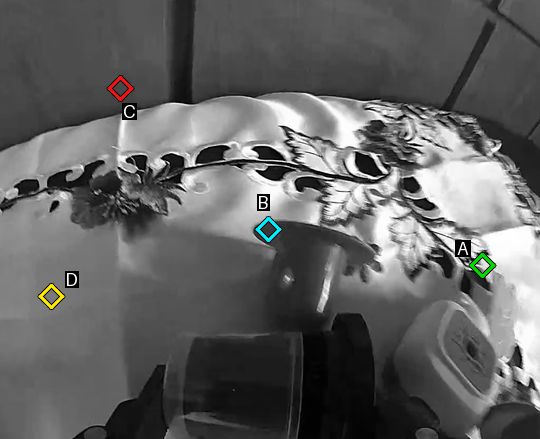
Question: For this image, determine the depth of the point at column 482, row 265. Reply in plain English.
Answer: In this image, the depth of the point at column 482, row 265 is roughly 197 millimetres.

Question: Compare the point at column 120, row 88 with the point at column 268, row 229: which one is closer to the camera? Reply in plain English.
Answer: Measured from the camera, the closer of the point at column 120, row 88 and the point at column 268, row 229 is the point at column 268, row 229.

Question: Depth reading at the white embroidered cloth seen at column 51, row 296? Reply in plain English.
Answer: From the viewpoint of this photo, the white embroidered cloth seen at column 51, row 296 is 128 millimetres away.

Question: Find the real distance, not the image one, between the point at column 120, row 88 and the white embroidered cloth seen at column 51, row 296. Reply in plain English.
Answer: As the crow flies, the point at column 120, row 88 to the white embroidered cloth seen at column 51, row 296 is 207 millimetres.

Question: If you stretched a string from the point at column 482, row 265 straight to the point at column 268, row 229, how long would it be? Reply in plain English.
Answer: The real-world distance between the point at column 482, row 265 and the point at column 268, row 229 is approximately 167 millimetres.

